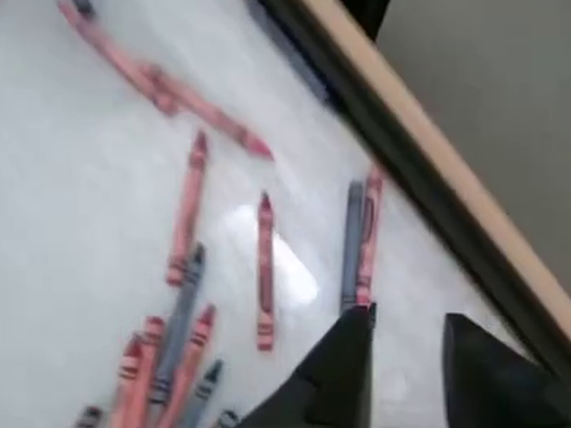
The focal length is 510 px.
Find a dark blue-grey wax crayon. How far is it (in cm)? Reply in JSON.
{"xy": [357, 190], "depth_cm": 30.8}
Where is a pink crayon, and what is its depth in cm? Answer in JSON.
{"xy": [265, 215], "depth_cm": 29.8}
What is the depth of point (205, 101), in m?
0.303
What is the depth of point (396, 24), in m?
1.199
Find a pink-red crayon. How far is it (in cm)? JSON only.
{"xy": [185, 228], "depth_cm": 29.0}
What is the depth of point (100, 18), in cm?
30.7
